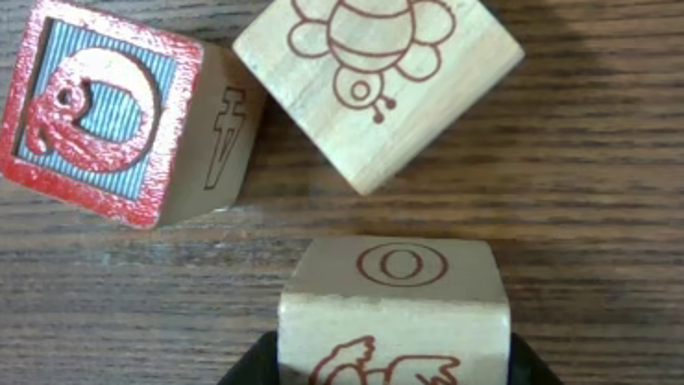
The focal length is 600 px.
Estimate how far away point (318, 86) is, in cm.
8.5
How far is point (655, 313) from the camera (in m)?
0.108
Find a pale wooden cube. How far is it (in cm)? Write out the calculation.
Position in the image: (394, 302)
Opposite edges: (280, 356), (507, 356)
Apparent size = 507 - 280 = 227 px
True size ≈ 3.0 cm
Depth = focal length · true size / apparent size = 600 · 3.0 / 227 = 7.9 cm
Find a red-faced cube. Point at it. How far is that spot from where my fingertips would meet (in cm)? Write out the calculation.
Where the fingertips would meet: pixel (390, 361), depth ≈ 9.5 cm
Red-faced cube: pixel (132, 111), depth ≈ 9.0 cm
Forward = object depth - fingertip depth = 9.0 - 9.5 = -0.5 cm
Right of the fingertips ≈ -3.9 cm
Down from the fingertips ≈ -3.9 cm
Straight-line distance = √(forward² + right² + down²) = √((-0.5)² + (-3.9)² + (-3.9)²) = 5.5 cm
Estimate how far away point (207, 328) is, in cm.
12.1
